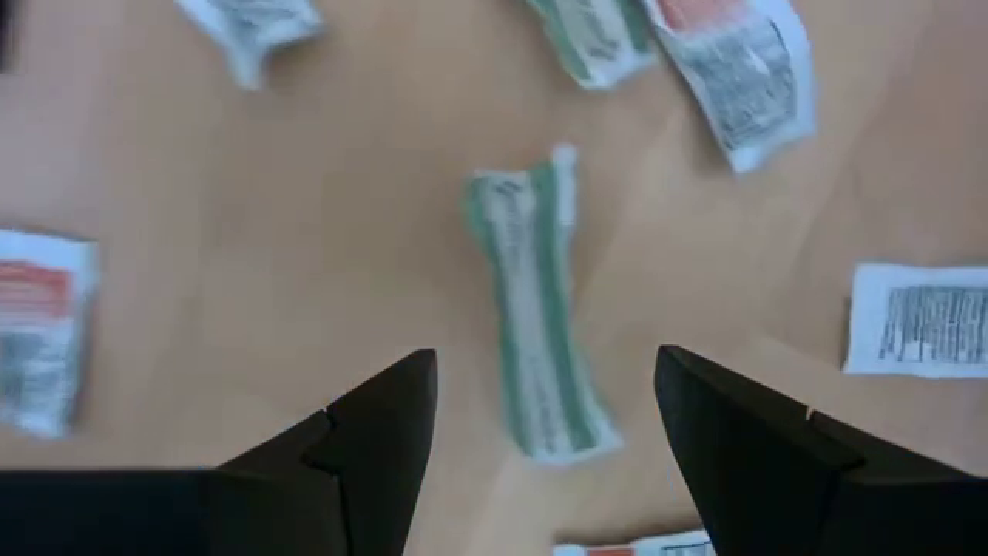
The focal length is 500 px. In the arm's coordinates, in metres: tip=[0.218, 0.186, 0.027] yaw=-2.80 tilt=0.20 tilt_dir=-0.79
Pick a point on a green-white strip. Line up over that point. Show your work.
Green-white strip: pixel (531, 309)
Going straight down, the gripper lands at: (543, 328)
Error right in the picture ≈ -0.003 m
Error up in the picture ≈ 0.005 m
Picture right, in the arm's axes = (cos(yaw), sin(yaw)) = (cos(-2.80), sin(-2.80)) = (-0.942, -0.335)
Picture up, in the arm's axes = (-sin(yaw), cos(yaw)) = (0.335, -0.942)
Move = error right × picture right + error up × picture up = -0.003 × (-0.942, -0.335) + 0.005 × (0.335, -0.942) = (0.005, -0.004) m
New position = tip + move = (0.218, 0.186) + (0.005, -0.004) = (0.223, 0.182) m
Length of the move = √(0.005² + (-0.004)²) = 0.006 m
Lined up to begin with (within 0.02 m)? 0.006 < 0.02, so yes
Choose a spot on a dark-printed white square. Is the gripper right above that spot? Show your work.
Dark-printed white square: pixel (919, 315)
Going straight down, the gripper lands at: (543, 328)
Error right in the picture ≈ 0.099 m
Error up in the picture ≈ 0.005 m
Picture right, in the arm's axes = (cos(yaw), sin(yaw)) = (cos(-2.80), sin(-2.80)) = (-0.942, -0.335)
Picture up, in the arm's axes = (-sin(yaw), cos(yaw)) = (0.335, -0.942)
Move = error right × picture right + error up × picture up = 0.099 × (-0.942, -0.335) + 0.005 × (0.335, -0.942) = (-0.092, -0.038) m
New position = tip + move = (0.218, 0.186) + (-0.092, -0.038) = (0.126, 0.148) m
Length of the move = √((-0.092)² + (-0.038)²) = 0.100 m
Lined up (within 0.02 m)? 0.100 ≥ 0.02, so no
